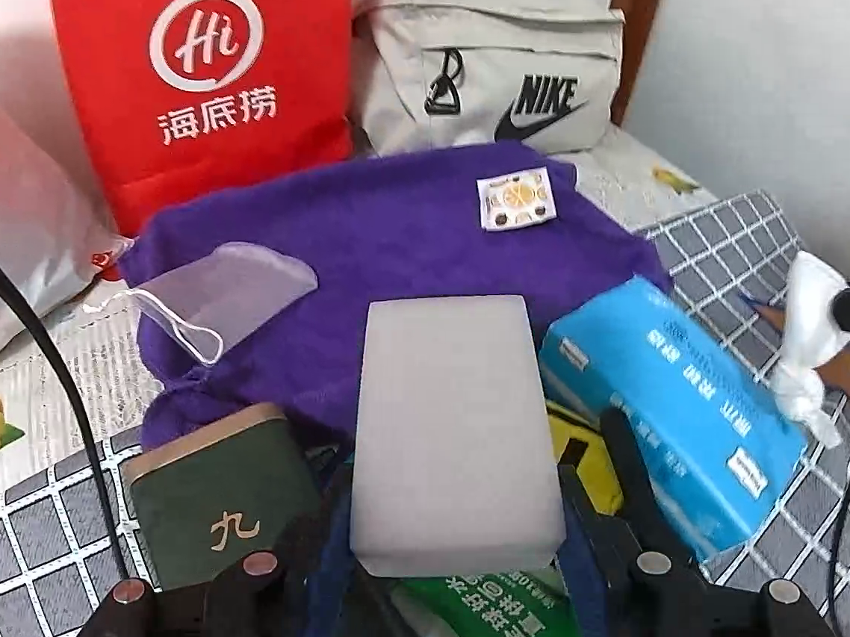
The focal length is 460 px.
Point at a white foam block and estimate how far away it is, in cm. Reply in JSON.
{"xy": [456, 475], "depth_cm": 10.6}
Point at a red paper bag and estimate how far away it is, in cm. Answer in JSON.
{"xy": [203, 20], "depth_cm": 21.9}
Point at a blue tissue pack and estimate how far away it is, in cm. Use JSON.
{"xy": [718, 445], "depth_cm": 20.1}
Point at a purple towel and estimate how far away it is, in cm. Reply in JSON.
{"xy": [382, 229], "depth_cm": 34.4}
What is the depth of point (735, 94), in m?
0.507
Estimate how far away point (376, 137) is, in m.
0.392
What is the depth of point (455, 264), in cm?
33.2
